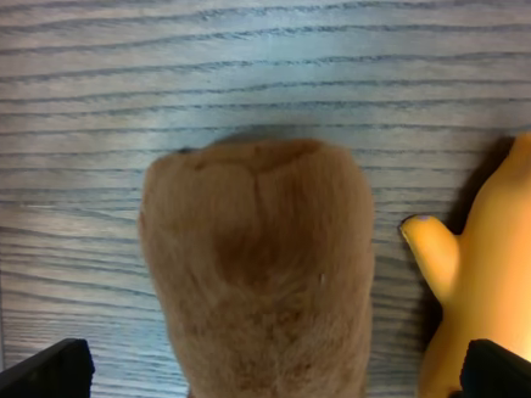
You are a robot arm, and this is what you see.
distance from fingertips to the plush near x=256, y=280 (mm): 20
